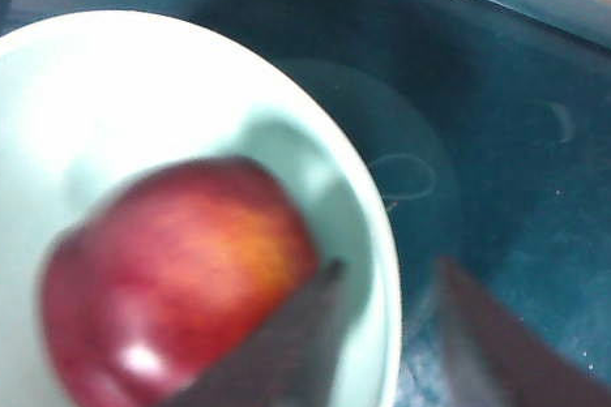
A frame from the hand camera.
Question: how much sideways and how much vertical for the gripper to target the plum at pixel (175, 275)
Answer in centimeters.
Answer: 4.2 to the left, then 0.6 up

Question: After going 3 centimetres forward, am I still short of the bowl at pixel (38, 86)? (yes/no)
Answer: No.

Question: what sideways move puts the gripper in line with the tray at pixel (547, 153), in centimeters?
Answer: 4.1 to the right

Question: what depth is the tray at pixel (547, 153) at
Answer in centimeters. Leave out the unit.
Answer: 15.6

Question: Across and up/down, how far is the bowl at pixel (38, 86) from where the TCP is pointing, in centimeters?
Answer: 7.5 to the left, then 3.7 up

